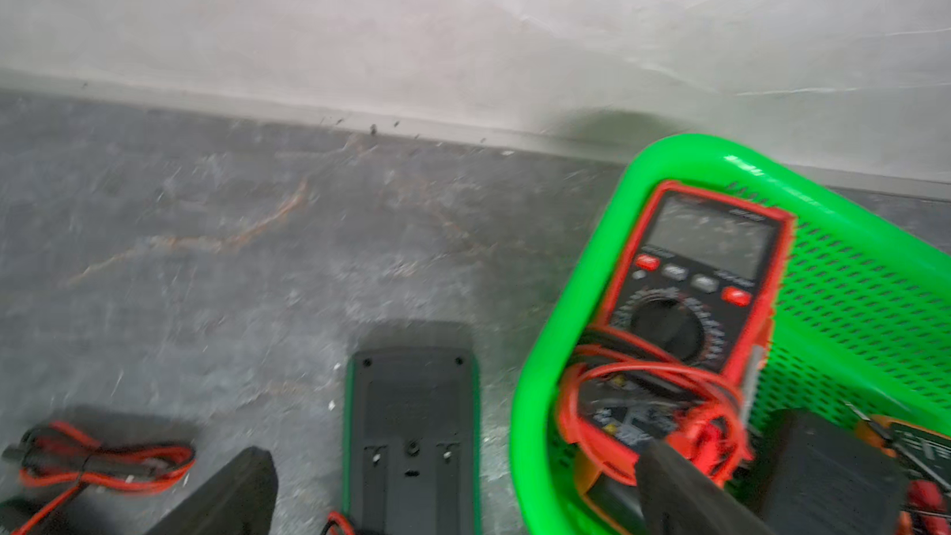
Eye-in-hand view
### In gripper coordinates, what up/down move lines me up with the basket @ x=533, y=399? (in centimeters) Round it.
For the arm to point straight at the basket @ x=533, y=399, its up/down shift in the tool frame is 6 cm down.

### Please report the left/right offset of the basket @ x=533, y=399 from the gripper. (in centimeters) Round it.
The left/right gap between the gripper fingers and the basket @ x=533, y=399 measures 4 cm right.

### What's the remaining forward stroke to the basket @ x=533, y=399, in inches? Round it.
Along the tool axis, the basket @ x=533, y=399 sits beyond the tool tip by 3 in.

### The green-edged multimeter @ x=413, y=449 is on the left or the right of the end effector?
Horizontally, the green-edged multimeter @ x=413, y=449 is offset from the gripper to the left.

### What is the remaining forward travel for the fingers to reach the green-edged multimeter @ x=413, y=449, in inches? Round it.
Projected onto the approach axis, the distance from the fingertips to the green-edged multimeter @ x=413, y=449 comes to 4 in.

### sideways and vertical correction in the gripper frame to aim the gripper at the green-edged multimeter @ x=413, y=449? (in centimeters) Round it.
The in-plane displacement from the gripper axis to the green-edged multimeter @ x=413, y=449 amounts to 3 cm left and 12 cm down.

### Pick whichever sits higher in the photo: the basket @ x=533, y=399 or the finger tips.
The basket @ x=533, y=399 is higher in the photo.

